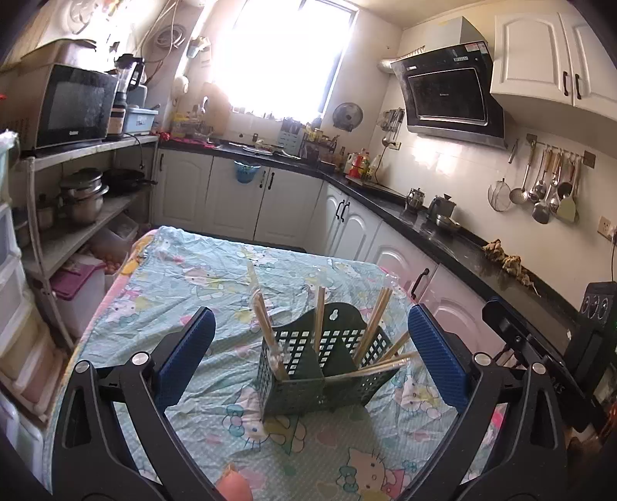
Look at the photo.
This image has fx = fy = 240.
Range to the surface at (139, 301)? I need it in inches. ~14.1 inches
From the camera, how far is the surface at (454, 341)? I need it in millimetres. ~77 millimetres
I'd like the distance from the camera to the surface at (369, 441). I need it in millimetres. ~248 millimetres
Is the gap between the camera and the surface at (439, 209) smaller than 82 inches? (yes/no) yes
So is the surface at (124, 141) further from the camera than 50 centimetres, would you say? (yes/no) yes
